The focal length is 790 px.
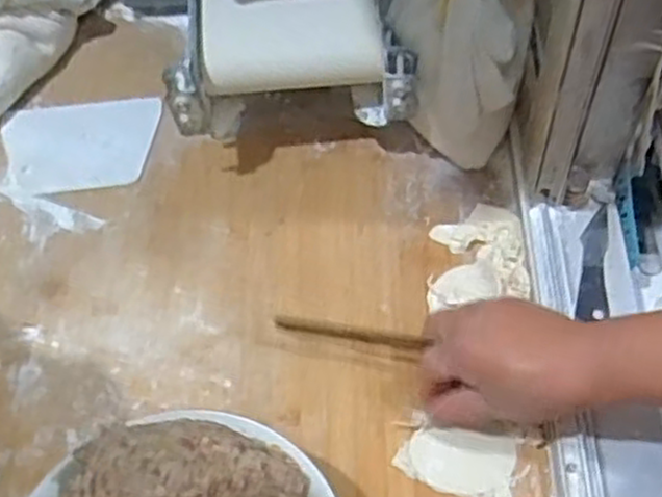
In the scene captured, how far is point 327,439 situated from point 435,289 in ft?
0.451

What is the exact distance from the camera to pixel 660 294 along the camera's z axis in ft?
1.958

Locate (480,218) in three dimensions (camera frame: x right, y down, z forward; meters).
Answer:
(0.118, -0.023, 0.609)

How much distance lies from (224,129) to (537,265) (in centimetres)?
25.8

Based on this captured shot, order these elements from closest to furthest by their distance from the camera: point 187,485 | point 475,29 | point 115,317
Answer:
1. point 187,485
2. point 475,29
3. point 115,317

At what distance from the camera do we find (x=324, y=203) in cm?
63.7

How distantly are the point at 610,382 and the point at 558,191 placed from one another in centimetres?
19.0

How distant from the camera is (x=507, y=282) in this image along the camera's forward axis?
0.573 meters

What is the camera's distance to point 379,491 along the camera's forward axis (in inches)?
20.36

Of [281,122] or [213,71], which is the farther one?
[281,122]

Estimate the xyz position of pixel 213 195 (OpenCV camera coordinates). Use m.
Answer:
(-0.091, -0.041, 0.651)

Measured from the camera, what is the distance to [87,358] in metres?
0.586

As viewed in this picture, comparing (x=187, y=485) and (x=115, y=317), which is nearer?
(x=187, y=485)

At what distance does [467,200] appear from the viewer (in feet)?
2.051

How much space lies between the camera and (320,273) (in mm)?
603

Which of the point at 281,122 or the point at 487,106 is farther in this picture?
the point at 281,122

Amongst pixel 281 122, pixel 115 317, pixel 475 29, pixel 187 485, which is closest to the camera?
pixel 187 485

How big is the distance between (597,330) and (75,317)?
14.78 inches

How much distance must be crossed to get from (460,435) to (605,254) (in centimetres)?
17.4

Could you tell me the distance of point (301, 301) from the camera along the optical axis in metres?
0.590

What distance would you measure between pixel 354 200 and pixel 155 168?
163 mm

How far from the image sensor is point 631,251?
574 mm

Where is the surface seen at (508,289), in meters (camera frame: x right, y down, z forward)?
(0.132, 0.030, 0.569)
